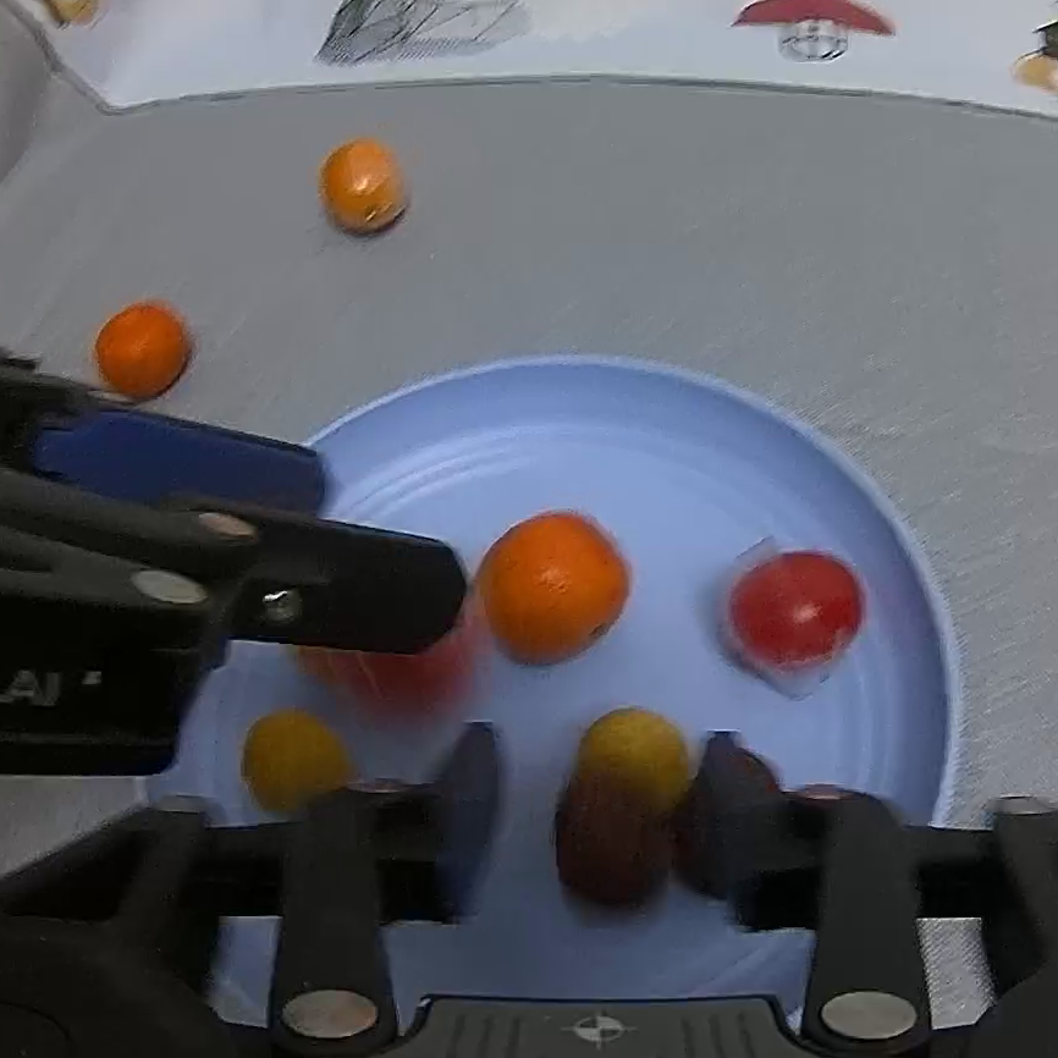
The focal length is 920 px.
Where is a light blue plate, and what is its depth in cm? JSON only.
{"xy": [868, 497], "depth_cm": 22.5}
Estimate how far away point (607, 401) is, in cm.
26.0
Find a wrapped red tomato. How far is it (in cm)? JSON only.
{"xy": [794, 613], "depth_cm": 21.0}
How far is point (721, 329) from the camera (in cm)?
30.0
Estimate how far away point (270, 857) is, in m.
0.09
